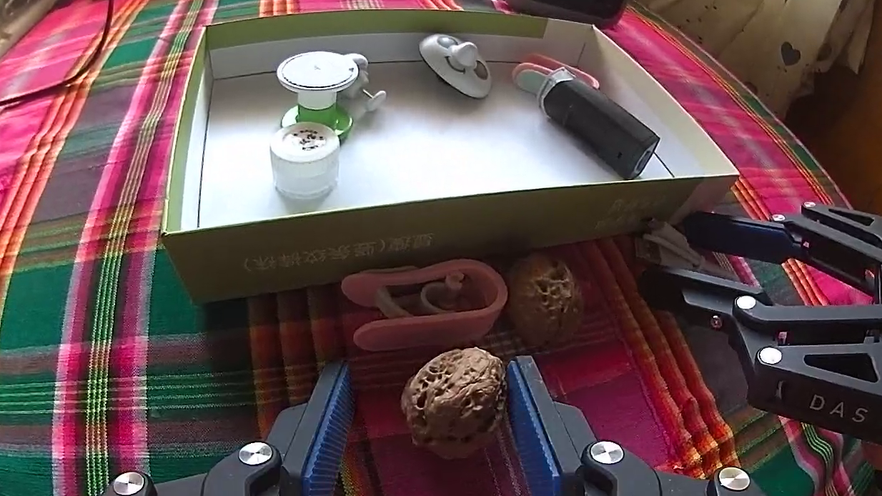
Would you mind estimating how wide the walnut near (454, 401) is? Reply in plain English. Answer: I'd put it at 2.5 cm.
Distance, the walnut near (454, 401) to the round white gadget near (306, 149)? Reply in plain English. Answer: They're about 10.5 cm apart.
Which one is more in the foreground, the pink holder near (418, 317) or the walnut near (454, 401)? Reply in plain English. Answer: The walnut.
